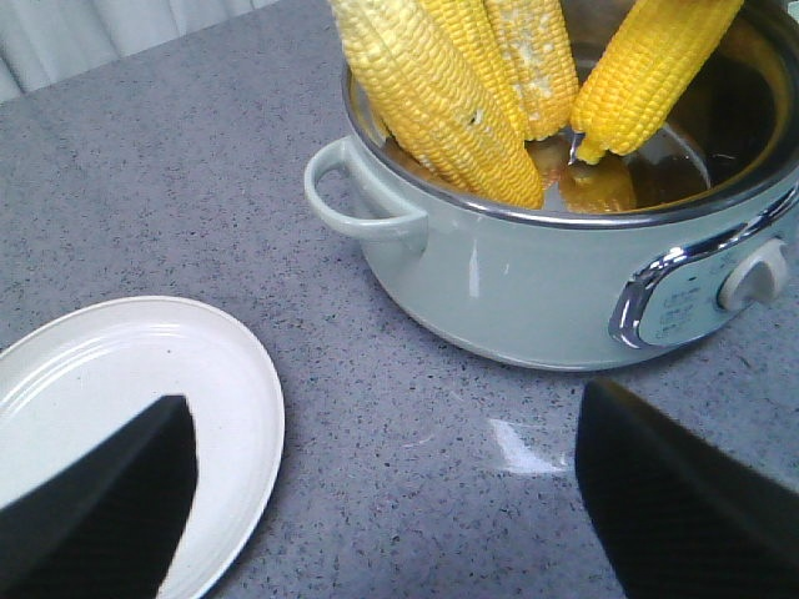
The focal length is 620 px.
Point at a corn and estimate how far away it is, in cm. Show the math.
Location: (664, 40)
Endpoints: (608, 45), (681, 93)
Size in the image = sqrt((681 - 608)**2 + (93 - 45)**2) = 87 px
Actual size ~ 4.9 cm
Depth = focal length * actual size / size in the image = 620 * 4.9 / 87 = 34.9 cm
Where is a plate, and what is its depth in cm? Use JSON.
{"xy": [84, 373], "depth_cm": 37.8}
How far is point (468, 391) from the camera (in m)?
0.358
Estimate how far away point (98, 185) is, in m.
0.506
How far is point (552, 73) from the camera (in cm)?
37.6
